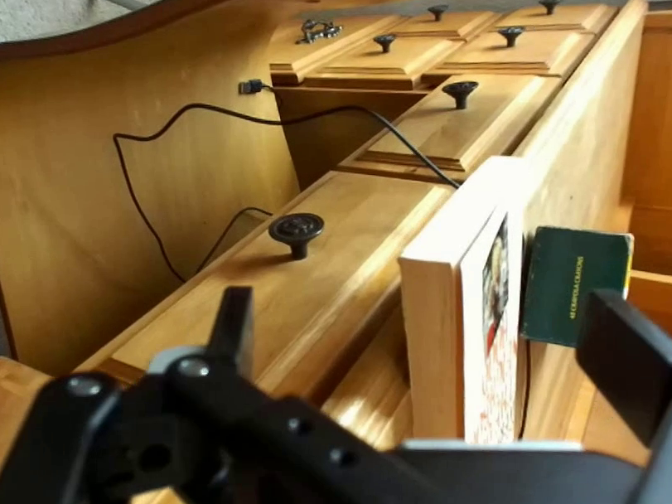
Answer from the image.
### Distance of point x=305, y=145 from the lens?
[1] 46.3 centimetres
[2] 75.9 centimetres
[2]

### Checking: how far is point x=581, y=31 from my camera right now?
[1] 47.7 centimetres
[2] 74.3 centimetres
[2]

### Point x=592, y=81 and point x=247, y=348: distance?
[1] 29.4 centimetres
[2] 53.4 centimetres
[2]

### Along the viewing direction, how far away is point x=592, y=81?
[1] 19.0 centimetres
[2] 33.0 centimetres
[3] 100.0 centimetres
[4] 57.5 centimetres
[4]

